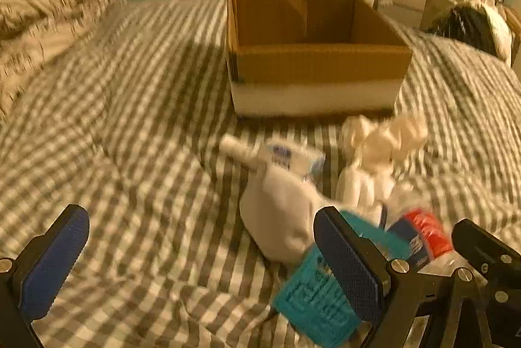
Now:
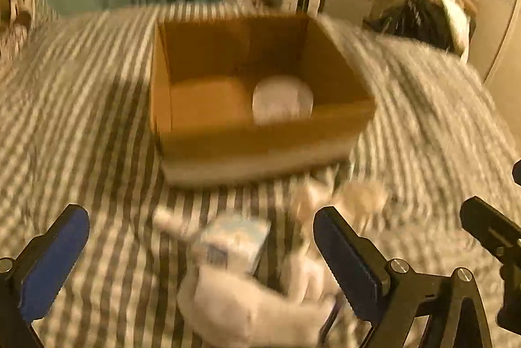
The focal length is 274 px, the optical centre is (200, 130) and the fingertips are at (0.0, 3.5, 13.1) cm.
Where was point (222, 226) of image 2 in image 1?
[284, 141]
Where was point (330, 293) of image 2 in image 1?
[380, 200]
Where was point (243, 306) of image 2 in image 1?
[305, 198]
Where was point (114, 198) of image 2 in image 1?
[185, 129]
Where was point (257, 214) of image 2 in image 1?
[314, 146]
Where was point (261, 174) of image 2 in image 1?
[317, 110]
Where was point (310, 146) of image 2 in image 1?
[359, 84]
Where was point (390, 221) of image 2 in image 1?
[431, 167]
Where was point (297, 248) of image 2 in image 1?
[351, 163]
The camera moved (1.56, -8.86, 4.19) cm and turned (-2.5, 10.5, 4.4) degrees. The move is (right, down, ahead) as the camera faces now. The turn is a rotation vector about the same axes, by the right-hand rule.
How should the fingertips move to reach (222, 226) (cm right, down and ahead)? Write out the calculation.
In image 1: (284, 141)
Lens distortion: small
Without the rotation = (284, 141) rotated by (2.5, -10.5, -4.4) degrees = (232, 124)
Parallax in y = 124 - 226 = -102 px
Pixels from centre = 124 - 130 = -6 px
Depth = (focal length * move down - pixels from centre * move ahead) / parallax = (274 * (-8.86) - (-6) * 4.19) / (-102) = (-2427.64 - (-25.14)) / (-102) = -2402.5 / (-102) = 23.6 cm
Right of the camera: about 1.9 cm
Down from the camera: about 8.6 cm
Offset = (right, down, depth) - fingertips = (1.9, 8.6, 23.6) - (0.0, 3.5, 13.1) = (1.9, 5.1, 10.5) cm
Is that point where the fingertips would close? no
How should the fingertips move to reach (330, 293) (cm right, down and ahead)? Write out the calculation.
In image 1: (380, 200)
Lens distortion: too large to triangulate
Depth: about 17.2 cm
Right of the camera: about 10.3 cm
Down from the camera: about 13.0 cm
Offset = (right, down, depth) - fingertips = (10.3, 13.0, 17.2) - (0.0, 3.5, 13.1) = (10.3, 9.5, 4.1) cm
Is that point where the fingertips would close? no
